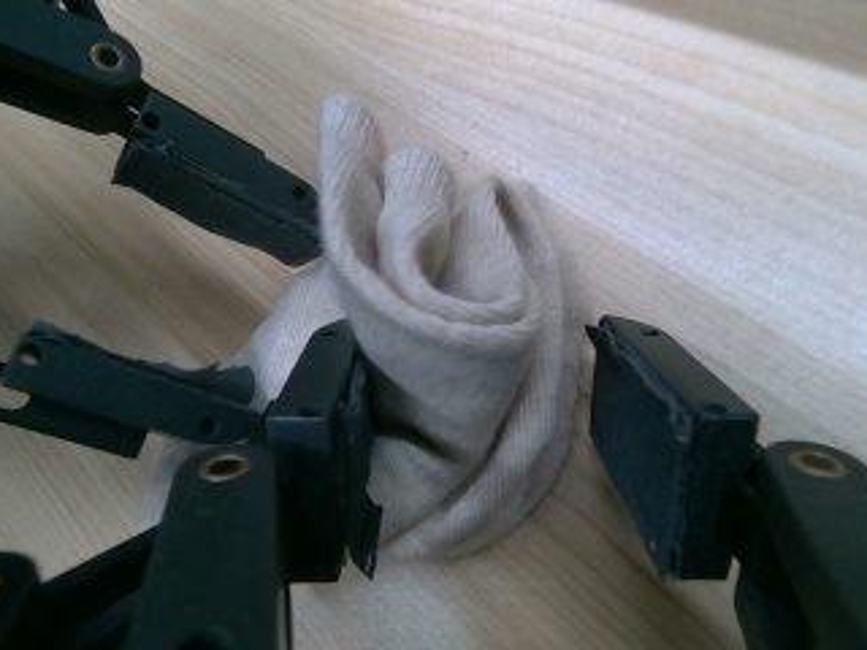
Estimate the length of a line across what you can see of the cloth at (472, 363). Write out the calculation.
True size ≈ 5.2 cm
Endpoints: (283, 296), (576, 400)
Apparent size = √((576 − 283)² + (400 − 296)²) = 311 px
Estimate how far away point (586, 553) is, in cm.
10.3
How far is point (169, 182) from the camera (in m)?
0.109
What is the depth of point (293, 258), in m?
0.126
